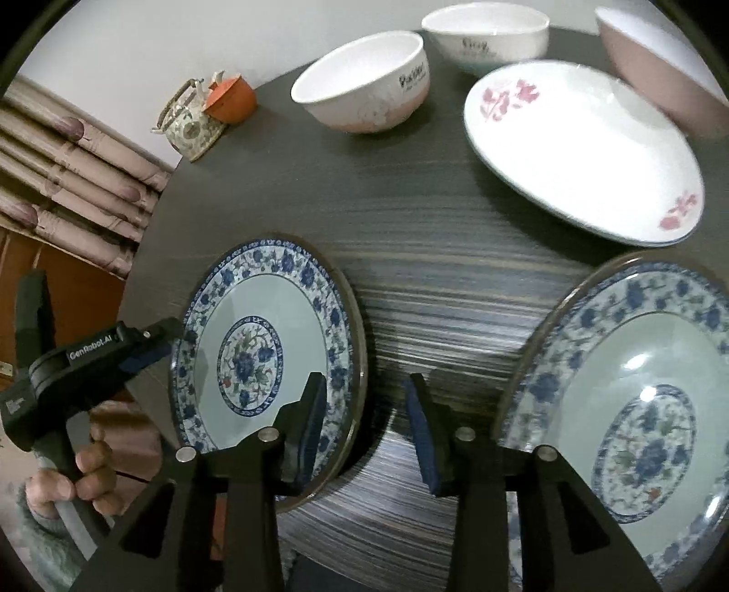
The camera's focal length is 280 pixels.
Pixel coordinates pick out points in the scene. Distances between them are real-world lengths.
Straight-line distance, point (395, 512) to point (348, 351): 9 cm.
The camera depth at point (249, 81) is 39 cm.
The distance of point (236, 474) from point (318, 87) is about 27 cm.
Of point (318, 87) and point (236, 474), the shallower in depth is point (236, 474).
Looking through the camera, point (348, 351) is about 14 cm away.
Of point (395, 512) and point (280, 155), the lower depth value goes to point (395, 512).
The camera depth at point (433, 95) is 19 cm.
